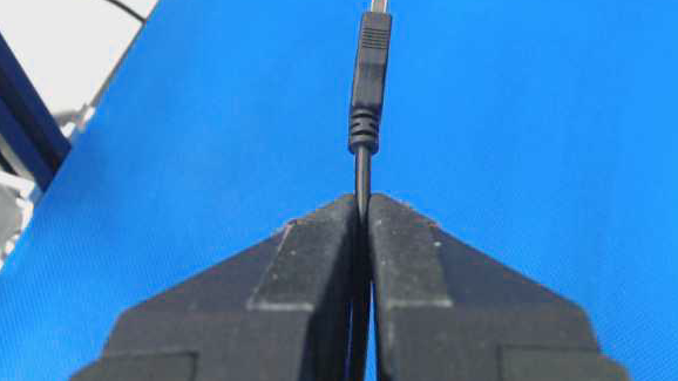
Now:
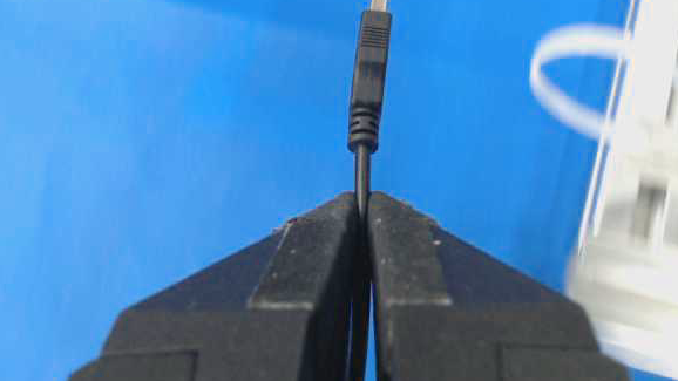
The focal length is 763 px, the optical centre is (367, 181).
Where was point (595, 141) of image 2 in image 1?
out of view
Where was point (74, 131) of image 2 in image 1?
out of view
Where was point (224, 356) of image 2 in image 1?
on the gripper
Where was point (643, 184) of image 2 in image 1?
out of view
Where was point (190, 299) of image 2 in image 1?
on the gripper
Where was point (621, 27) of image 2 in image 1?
out of view
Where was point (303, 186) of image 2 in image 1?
out of view
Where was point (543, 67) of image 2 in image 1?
out of view
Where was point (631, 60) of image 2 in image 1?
out of view
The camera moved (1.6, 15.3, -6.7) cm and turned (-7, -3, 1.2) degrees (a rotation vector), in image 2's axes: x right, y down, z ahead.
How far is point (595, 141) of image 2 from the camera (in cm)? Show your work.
Match in image 1: out of view, so can't triangulate
Depth by eye ≈ 25.7 cm
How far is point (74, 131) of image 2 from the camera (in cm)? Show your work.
Match in image 1: out of view, so can't triangulate
Depth by eye ≈ 27.1 cm
